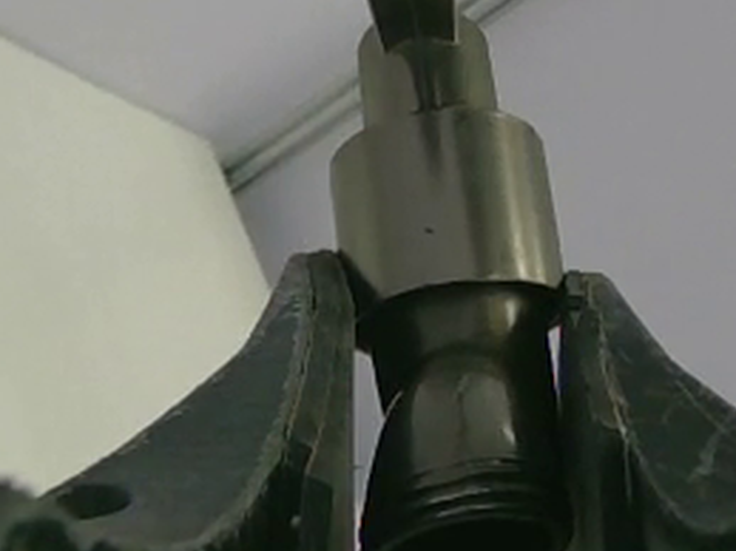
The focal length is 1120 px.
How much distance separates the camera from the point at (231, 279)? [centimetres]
96.7 centimetres

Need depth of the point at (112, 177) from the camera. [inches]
35.0 inches

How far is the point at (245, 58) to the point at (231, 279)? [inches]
7.9 inches

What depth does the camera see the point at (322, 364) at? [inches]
4.4 inches

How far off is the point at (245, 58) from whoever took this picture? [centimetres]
100.6 centimetres

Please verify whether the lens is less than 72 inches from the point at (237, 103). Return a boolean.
True

